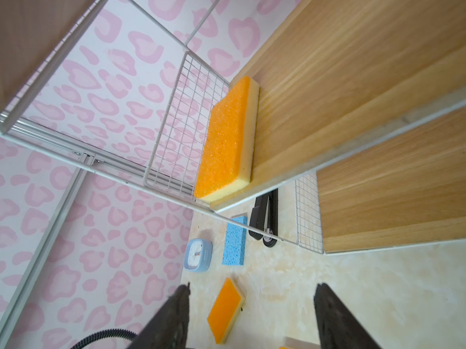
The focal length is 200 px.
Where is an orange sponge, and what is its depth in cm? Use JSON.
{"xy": [225, 310], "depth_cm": 47.9}
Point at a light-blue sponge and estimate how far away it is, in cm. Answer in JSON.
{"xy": [233, 258], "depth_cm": 52.7}
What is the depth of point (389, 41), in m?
0.117
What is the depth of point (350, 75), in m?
0.131
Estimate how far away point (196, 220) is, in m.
0.782
